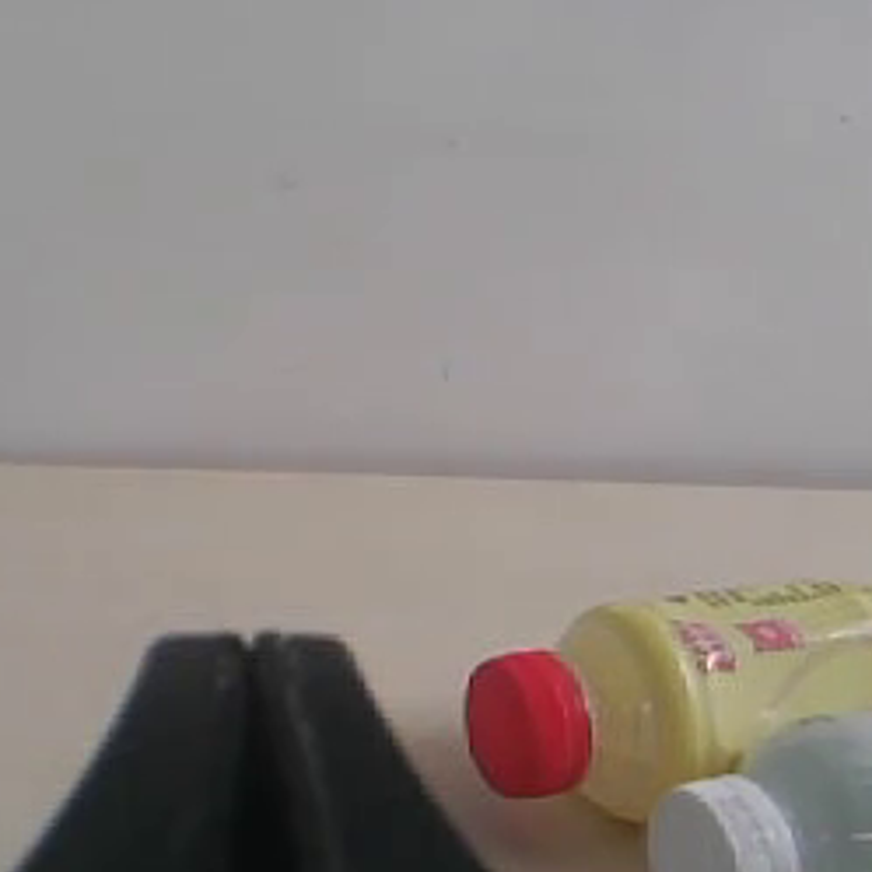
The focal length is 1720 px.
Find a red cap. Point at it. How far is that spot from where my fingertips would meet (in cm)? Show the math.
Where the fingertips would meet: at (269, 763), depth ≈ 12.0 cm
Red cap: at (527, 723), depth ≈ 49.1 cm
Ahead = object depth − fingertip depth = 49.1 − 12.0 = 37.1 cm
Right of the fingertips ≈ 7.8 cm
Down from the fingertips ≈ 8.7 cm
Straight-line distance = √(ahead² + right² + down²) = √(37.1² + 7.8² + 8.7²) = 38.9 cm
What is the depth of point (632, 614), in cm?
50.7
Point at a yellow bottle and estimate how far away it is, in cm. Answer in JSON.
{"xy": [653, 698], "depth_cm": 48.9}
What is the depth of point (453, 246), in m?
0.717
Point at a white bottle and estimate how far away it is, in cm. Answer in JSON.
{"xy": [870, 838], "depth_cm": 43.6}
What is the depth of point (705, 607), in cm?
51.8
